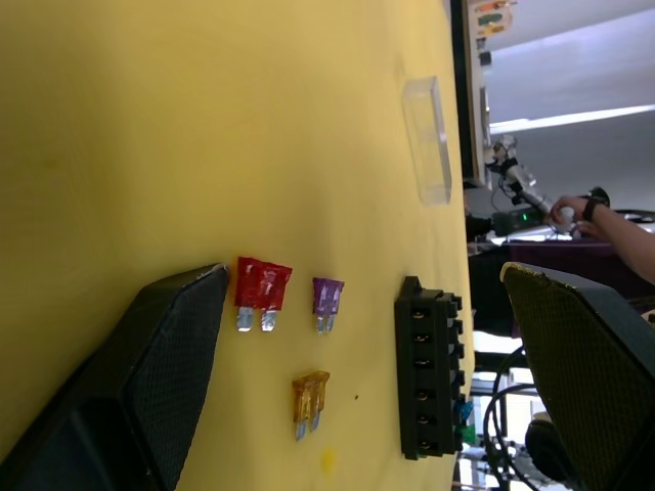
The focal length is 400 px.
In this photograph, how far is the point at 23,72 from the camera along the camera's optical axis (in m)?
0.07

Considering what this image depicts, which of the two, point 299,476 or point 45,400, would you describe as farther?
point 299,476

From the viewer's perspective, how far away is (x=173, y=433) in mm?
68

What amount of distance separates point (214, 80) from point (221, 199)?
1.27 inches

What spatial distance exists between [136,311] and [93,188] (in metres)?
0.02

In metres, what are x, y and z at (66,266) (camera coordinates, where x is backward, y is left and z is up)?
(-0.069, 0.044, -0.005)

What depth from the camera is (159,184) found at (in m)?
0.09

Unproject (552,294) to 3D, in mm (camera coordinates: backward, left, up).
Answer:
(-79, -45, -11)

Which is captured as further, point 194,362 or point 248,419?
point 248,419

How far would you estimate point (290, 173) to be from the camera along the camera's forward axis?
0.455ft

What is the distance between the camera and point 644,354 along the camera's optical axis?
5.9cm

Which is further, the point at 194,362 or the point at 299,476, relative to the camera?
the point at 299,476

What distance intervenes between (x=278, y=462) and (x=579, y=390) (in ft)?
0.28

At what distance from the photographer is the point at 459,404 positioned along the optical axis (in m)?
0.23

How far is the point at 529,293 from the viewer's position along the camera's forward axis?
8.8 centimetres

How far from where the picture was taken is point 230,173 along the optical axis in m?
0.11

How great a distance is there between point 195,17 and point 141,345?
0.08 m

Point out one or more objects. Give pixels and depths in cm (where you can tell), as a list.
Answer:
- clear cover (427, 153)
- red fuse (263, 293): 11.2 cm
